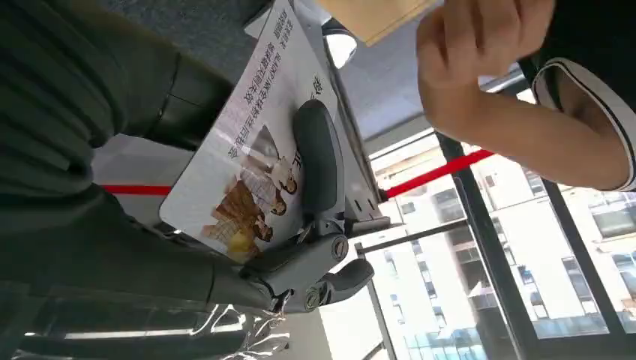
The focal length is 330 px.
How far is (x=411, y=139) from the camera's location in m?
3.38
